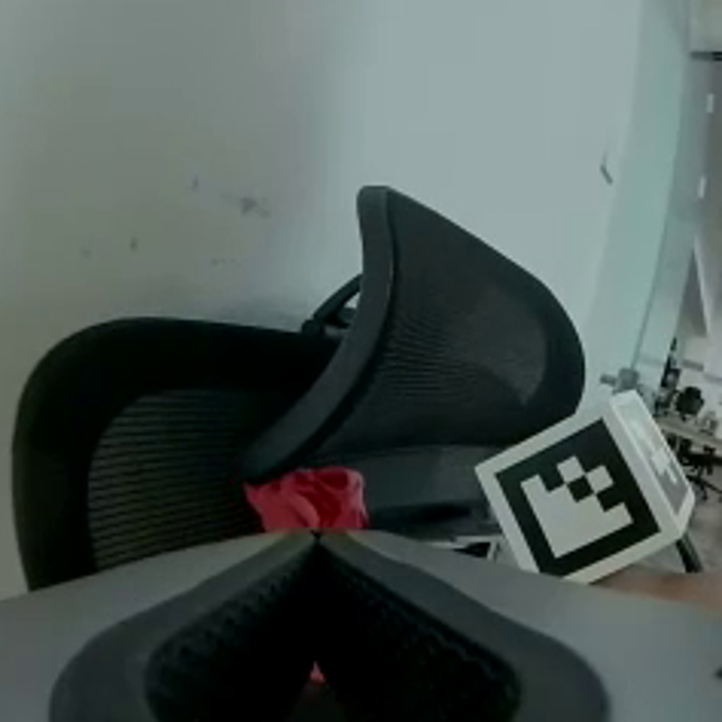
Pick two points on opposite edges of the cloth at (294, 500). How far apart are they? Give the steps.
True size ≈ 6.5 cm
Edges: (248, 504), (361, 496)
Size in the image = sqrt((361 - 248)^2 + (504 - 496)^2) = 113 px
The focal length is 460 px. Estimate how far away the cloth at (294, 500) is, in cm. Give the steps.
Depth = focal length * true size / size in the image = 460 * 6.5 / 113 = 26.5 cm
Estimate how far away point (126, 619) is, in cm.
6.7
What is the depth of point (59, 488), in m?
0.18
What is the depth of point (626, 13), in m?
0.81
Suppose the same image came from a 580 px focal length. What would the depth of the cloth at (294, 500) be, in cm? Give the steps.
Depth = focal length * true size / size in the image = 580 * 6.5 / 113 = 33.4 cm
